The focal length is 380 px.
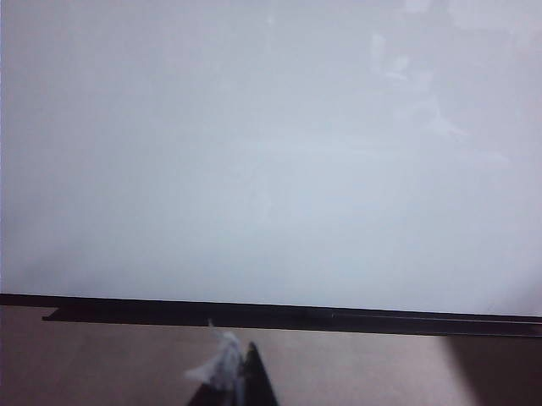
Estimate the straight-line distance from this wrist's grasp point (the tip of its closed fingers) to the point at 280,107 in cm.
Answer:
32.1

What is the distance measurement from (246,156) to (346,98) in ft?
0.385

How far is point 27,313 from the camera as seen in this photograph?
1.567ft

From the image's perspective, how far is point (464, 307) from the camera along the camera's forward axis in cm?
48.5

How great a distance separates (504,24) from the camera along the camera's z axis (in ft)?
1.169

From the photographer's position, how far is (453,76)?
37.3 cm

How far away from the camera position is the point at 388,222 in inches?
17.09

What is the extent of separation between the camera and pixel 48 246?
17.93 inches

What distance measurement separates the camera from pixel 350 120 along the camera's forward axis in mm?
390

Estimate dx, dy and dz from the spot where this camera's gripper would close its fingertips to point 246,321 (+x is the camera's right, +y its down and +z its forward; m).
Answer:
(-0.029, 0.108, 0.380)

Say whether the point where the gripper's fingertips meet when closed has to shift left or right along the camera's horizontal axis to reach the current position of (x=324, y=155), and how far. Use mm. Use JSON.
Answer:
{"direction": "right", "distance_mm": 58}

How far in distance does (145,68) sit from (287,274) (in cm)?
27.4

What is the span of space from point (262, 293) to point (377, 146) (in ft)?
0.732

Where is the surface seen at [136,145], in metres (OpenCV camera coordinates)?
(-0.148, -0.062, 0.404)

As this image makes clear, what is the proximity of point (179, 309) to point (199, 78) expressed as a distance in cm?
28.6

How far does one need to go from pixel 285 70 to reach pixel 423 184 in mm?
190

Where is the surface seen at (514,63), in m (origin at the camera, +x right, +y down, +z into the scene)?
(0.226, -0.134, 0.369)

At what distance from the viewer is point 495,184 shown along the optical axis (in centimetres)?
41.8

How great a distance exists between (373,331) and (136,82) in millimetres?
384

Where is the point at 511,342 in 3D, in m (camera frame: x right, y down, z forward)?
(0.286, 0.170, 0.473)

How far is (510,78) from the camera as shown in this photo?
374 mm

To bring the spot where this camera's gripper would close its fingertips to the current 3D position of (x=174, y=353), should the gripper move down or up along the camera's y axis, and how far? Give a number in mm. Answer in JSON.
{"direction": "down", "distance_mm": 129}
